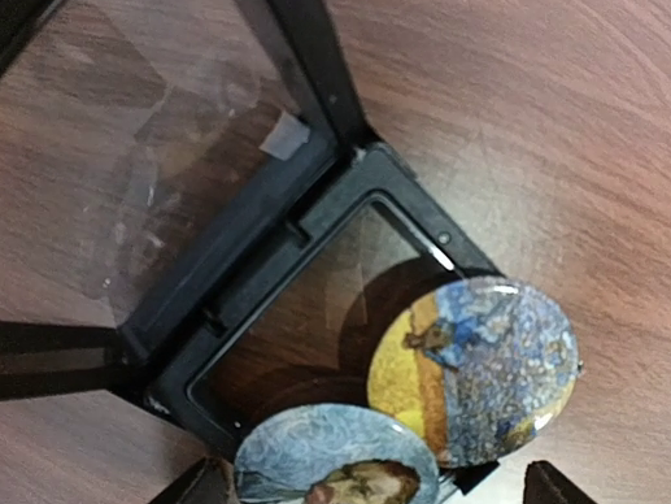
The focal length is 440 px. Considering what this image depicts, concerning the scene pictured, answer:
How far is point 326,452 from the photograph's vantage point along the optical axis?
0.256 feet

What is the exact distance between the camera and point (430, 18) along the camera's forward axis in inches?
3.28

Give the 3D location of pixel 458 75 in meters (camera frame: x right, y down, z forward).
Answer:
(0.026, -0.038, 0.085)

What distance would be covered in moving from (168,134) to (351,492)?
0.082 metres

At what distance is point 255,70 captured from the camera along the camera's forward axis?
8.3 cm

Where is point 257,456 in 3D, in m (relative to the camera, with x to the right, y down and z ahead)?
(-0.016, 0.040, 0.080)

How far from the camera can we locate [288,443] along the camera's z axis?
0.257 feet

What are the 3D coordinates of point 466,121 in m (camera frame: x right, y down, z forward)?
(0.027, -0.028, 0.087)

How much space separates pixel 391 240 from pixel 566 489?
6.4 centimetres

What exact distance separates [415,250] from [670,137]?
7.8cm

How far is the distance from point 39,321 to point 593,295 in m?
0.135

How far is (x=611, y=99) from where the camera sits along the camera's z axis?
87 millimetres

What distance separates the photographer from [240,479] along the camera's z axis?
8.1 centimetres

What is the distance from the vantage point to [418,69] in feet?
0.279

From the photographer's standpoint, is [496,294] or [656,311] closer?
[496,294]

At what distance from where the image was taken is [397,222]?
89 millimetres

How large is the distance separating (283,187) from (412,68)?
0.037 m

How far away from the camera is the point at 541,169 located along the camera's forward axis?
8.9 centimetres

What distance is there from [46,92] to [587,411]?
0.514 ft
